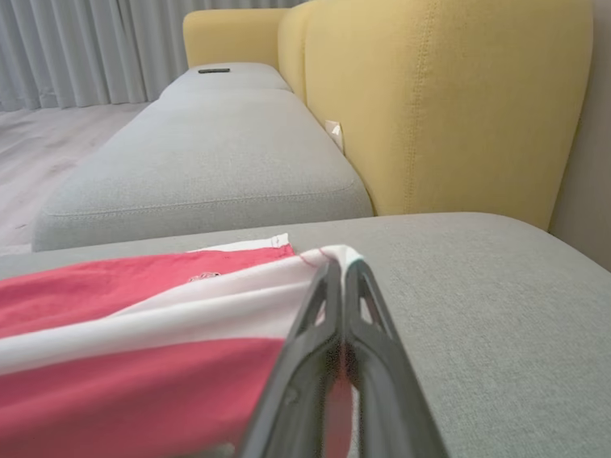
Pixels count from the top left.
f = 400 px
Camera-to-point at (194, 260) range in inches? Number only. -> 13.9
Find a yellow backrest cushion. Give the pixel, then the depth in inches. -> (450, 81), 21.7 inches
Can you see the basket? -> no
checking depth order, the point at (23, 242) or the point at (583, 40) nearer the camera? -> point at (583, 40)
